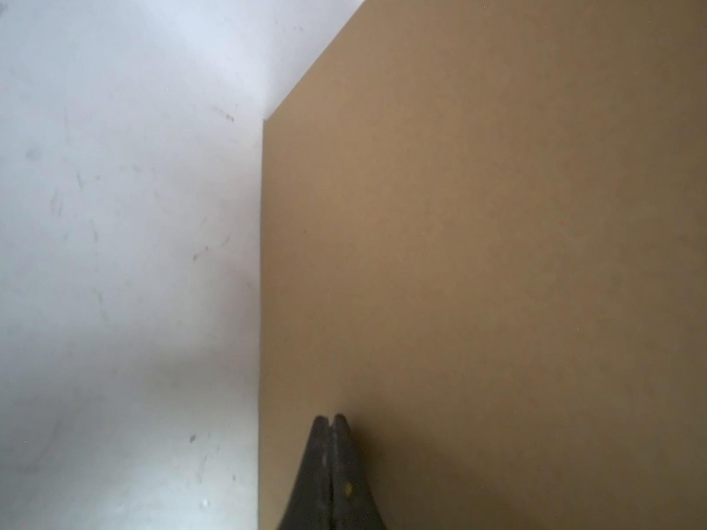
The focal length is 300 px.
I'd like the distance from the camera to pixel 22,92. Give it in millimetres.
98
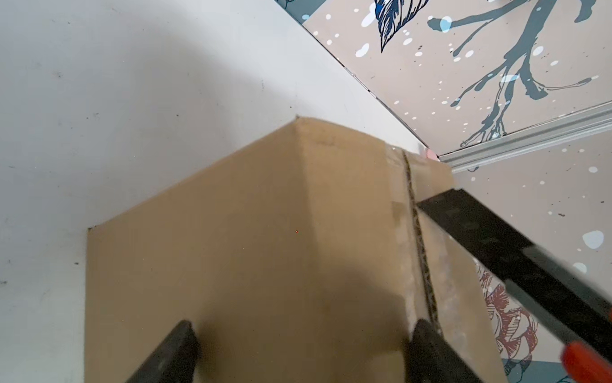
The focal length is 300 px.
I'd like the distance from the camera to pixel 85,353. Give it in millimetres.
164
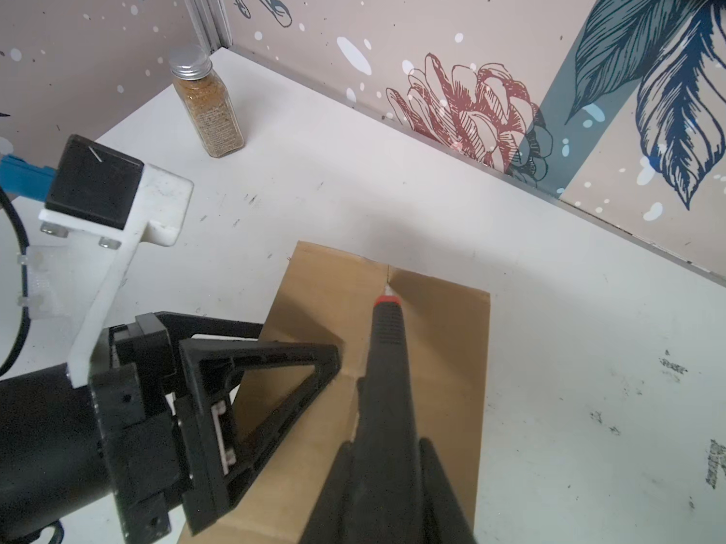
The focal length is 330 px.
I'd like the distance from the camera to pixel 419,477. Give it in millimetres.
67
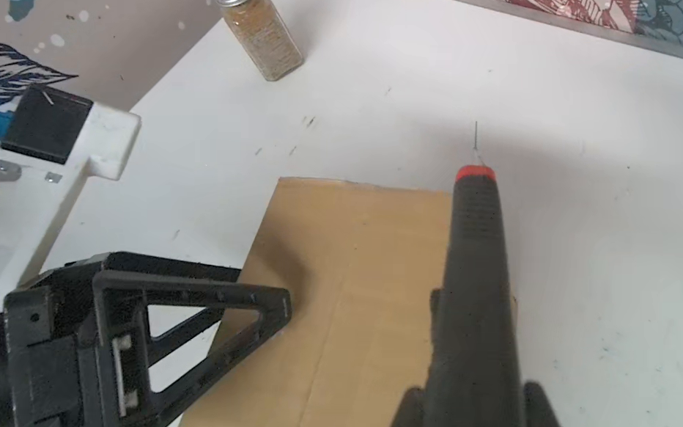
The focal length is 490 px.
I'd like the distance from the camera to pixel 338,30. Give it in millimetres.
617
